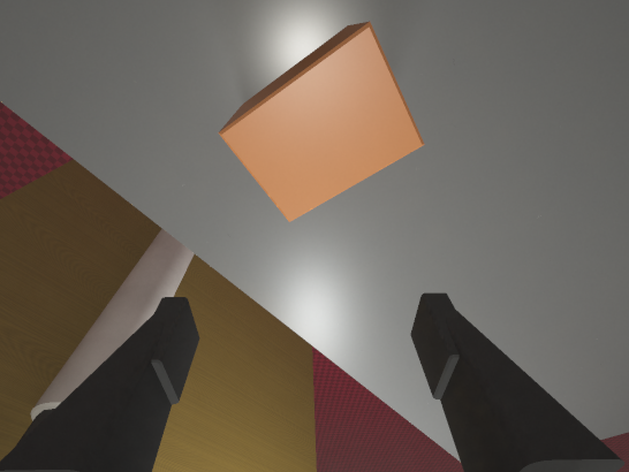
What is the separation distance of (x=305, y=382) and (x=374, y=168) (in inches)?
34.16

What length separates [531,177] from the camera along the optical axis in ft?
0.77

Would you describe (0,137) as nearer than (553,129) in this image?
No

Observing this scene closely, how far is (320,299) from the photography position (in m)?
0.30

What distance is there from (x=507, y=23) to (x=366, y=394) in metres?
2.04

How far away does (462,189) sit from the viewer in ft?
0.78

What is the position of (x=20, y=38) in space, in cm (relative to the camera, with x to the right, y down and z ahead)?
(-17.2, -11.5, 17.2)

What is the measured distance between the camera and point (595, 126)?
0.21 m

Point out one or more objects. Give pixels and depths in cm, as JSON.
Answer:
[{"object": "block", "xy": [324, 123], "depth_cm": 13.7}]

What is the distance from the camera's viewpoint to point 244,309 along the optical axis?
2.764 ft

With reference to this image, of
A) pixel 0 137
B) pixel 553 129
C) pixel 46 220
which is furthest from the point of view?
pixel 0 137

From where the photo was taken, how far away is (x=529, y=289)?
299 millimetres

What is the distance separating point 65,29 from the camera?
0.560ft

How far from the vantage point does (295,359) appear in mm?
906

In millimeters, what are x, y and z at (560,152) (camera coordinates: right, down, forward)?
(176, -60, 224)

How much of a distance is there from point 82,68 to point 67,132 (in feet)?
0.15

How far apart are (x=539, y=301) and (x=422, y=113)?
9.16 inches

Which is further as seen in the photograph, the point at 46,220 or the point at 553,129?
the point at 46,220
